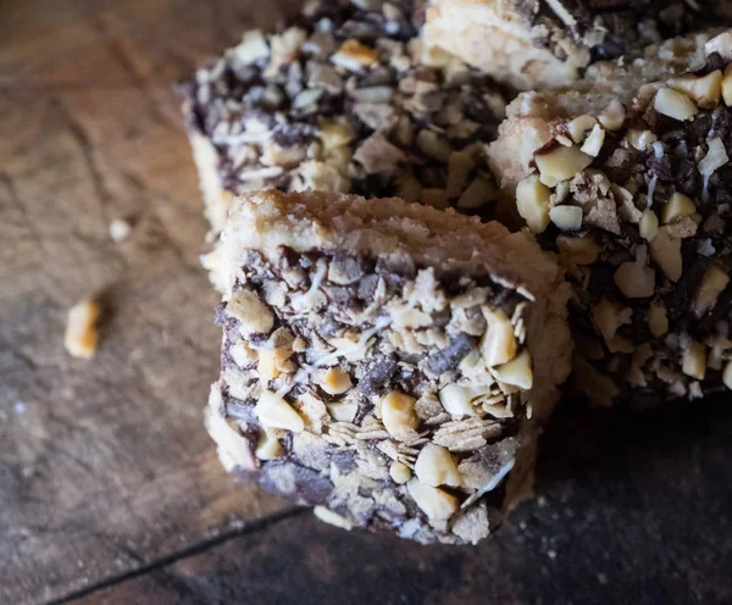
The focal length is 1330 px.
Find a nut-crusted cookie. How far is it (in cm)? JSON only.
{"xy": [386, 359], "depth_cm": 15.4}
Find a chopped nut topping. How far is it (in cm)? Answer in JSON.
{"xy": [561, 164], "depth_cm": 15.7}
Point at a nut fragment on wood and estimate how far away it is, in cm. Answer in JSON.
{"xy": [82, 328], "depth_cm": 19.5}
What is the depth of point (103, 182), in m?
0.211
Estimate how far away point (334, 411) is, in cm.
15.9
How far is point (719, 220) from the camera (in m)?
0.161
